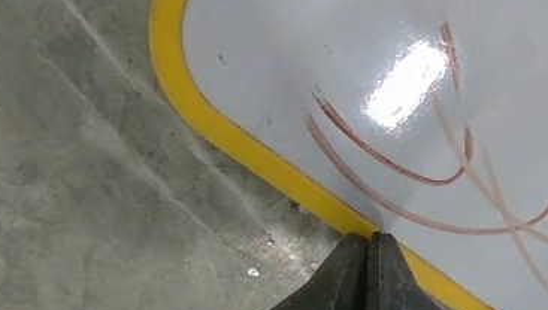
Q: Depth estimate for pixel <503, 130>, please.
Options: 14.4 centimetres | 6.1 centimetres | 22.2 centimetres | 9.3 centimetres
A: 14.4 centimetres
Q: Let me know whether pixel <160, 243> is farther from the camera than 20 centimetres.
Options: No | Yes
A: No
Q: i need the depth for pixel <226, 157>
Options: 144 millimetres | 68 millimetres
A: 144 millimetres
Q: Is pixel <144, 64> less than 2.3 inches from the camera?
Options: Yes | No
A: No
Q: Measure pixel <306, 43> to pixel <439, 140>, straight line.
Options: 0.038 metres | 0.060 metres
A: 0.038 metres
